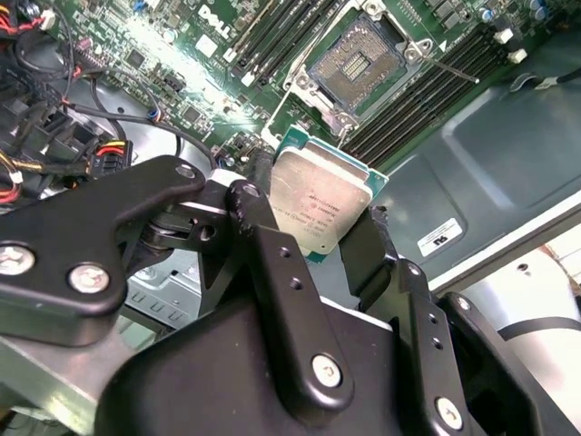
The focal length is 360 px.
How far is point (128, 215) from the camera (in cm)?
7.9
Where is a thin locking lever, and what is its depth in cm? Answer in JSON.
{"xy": [449, 68], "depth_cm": 27.1}
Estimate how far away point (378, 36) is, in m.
0.267
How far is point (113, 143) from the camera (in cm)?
28.3
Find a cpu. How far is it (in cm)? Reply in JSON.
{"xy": [318, 204], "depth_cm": 14.8}
